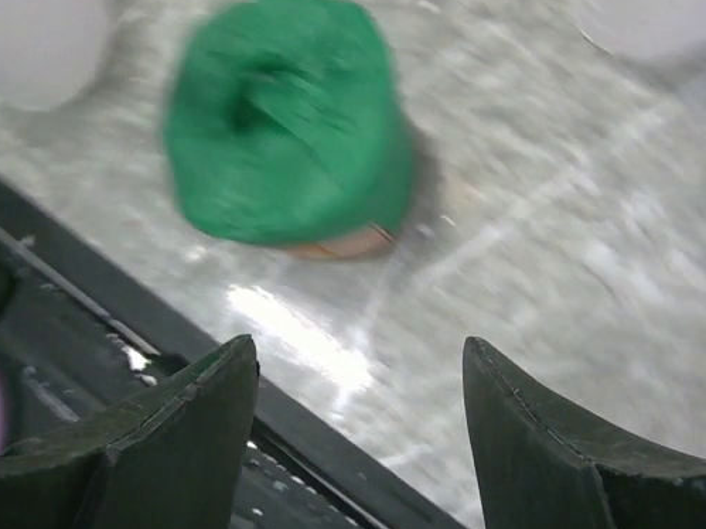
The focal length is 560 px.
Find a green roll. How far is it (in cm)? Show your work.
Pixel: (289, 144)
Edges: (165, 131), (398, 102)
Size in the image = √((398 − 165)² + (131 − 102)²) = 235 px
Real size ≈ 10.9 cm
Depth = focal length × real size ÷ size in the image = 560 × 10.9 ÷ 235 = 26.0 cm
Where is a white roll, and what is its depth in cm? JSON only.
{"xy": [13, 20], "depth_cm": 33.1}
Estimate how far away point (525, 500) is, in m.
0.084
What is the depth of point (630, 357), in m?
0.309
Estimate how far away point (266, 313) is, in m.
0.360
